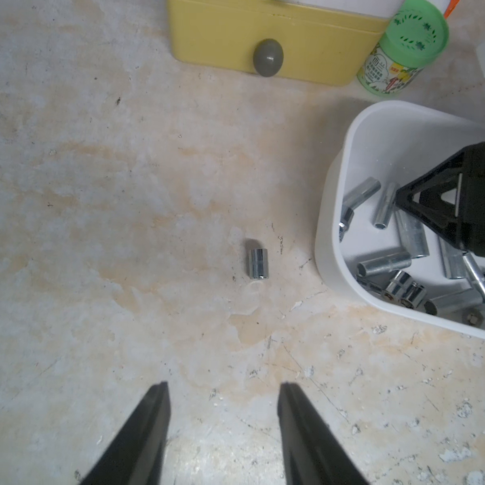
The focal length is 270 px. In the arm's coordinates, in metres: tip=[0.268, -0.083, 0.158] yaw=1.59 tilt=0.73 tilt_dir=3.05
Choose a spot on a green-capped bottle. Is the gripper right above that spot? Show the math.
Green-capped bottle: pixel (403, 50)
Spot straight below the gripper: (213, 350)
Error right in the picture ≈ 0.173 m
Error up in the picture ≈ 0.254 m
Picture right, in the arm's axes = (cos(yaw), sin(yaw)) = (cos(1.59), sin(1.59)) = (-0.019, 1.000)
Picture up, in the arm's axes = (-sin(yaw), cos(yaw)) = (-1.000, -0.019)
Move = error right × picture right + error up × picture up = 0.173 × (-0.019, 1.000) + 0.254 × (-1.000, -0.019) = (-0.257, 0.168) m
Target = tip + move = (0.268, -0.083) + (-0.257, 0.168) = (0.011, 0.085) m
Length of the move = √((-0.257)² + 0.168²) = 0.307 m
Lined up (within 0.02 m)? 0.307 ≥ 0.02, so no
